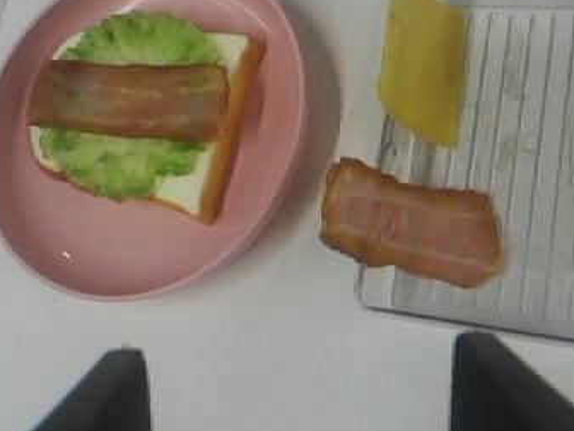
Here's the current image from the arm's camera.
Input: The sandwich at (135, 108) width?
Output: ~12.5 cm
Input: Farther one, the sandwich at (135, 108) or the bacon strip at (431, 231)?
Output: the sandwich
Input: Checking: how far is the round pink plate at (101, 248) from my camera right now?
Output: ~49.5 cm
